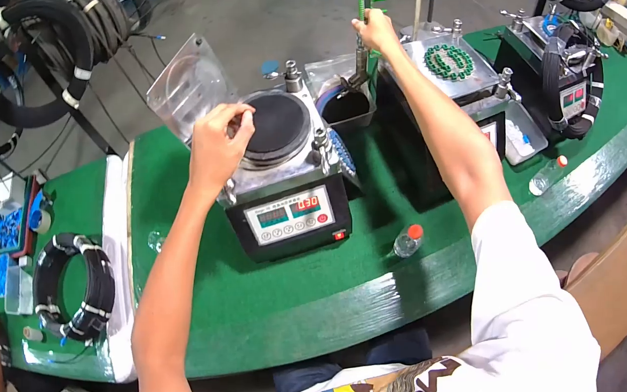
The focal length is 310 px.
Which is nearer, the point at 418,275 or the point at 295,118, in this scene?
the point at 295,118

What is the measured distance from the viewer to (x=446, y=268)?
623 millimetres

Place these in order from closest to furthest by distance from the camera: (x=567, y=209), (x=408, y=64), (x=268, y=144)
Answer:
(x=408, y=64), (x=268, y=144), (x=567, y=209)

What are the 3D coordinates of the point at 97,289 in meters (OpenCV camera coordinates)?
(-0.546, 0.271, 0.628)

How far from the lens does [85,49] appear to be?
52.2 centimetres

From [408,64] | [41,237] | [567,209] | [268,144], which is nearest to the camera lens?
[408,64]

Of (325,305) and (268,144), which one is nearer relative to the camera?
(268,144)

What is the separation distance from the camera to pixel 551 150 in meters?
0.688

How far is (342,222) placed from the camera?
1.989 ft

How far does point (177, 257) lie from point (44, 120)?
687 mm

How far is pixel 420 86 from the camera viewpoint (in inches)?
15.57

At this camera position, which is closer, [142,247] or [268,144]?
[268,144]

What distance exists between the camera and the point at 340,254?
0.673 meters

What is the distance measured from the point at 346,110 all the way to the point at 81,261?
0.900 meters

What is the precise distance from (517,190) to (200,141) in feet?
2.406

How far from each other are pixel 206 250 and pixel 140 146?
46.1 centimetres

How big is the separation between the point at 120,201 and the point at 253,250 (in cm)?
51.8

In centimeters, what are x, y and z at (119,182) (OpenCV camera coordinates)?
(-62.0, -1.9, 85.2)

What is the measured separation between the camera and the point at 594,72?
532mm

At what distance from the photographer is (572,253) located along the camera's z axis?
118.0 centimetres

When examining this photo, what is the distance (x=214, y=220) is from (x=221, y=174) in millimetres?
351

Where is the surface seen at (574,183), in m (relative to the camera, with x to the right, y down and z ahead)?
(0.751, 0.007, 0.653)

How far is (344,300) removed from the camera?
2.054 ft
